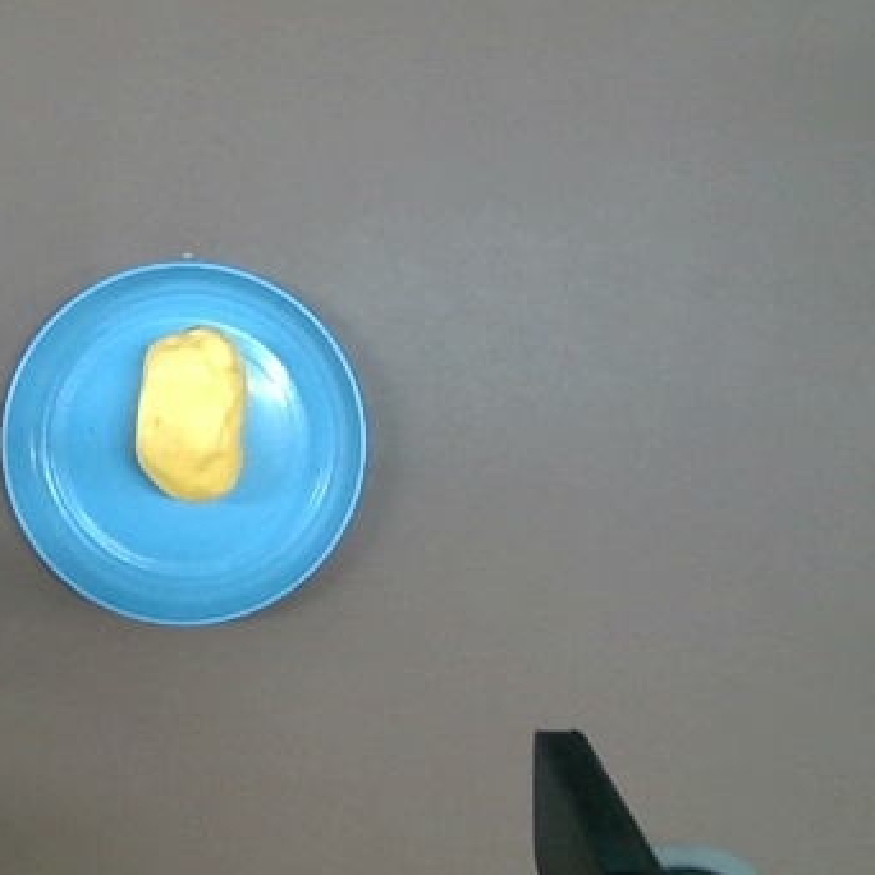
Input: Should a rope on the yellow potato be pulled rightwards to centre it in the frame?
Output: yes
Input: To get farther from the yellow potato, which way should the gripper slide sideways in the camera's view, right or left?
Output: right
